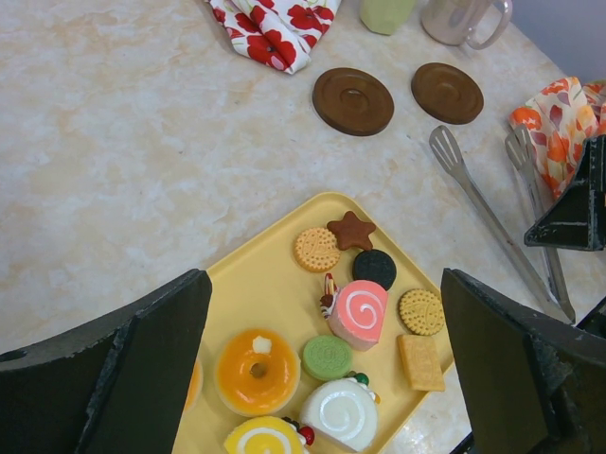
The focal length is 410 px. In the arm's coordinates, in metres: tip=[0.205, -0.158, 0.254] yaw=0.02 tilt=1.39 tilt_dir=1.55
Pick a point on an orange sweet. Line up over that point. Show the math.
Orange sweet: pixel (257, 369)
Going straight down, the gripper lands at: (265, 377)
Offset right in the image ~ -0.007 m
Offset up in the image ~ 0.007 m
Image right, in the arm's axes = (cos(yaw), sin(yaw)) = (cos(0.02), sin(0.02)) = (1.000, 0.020)
Image up, in the arm's axes = (-sin(yaw), cos(yaw)) = (-0.020, 1.000)
Move = offset right * image right + offset up * image up = -0.007 * (1.000, 0.020) + 0.007 * (-0.020, 1.000) = (-0.007, 0.007) m
Goal = tip + move = (0.205, -0.158) + (-0.007, 0.007) = (0.198, -0.151) m
Length of the move = sqrt((-0.007)**2 + 0.007**2) = 0.010 m
Already lined up (within 0.02 m)? 0.010 < 0.02, so yes
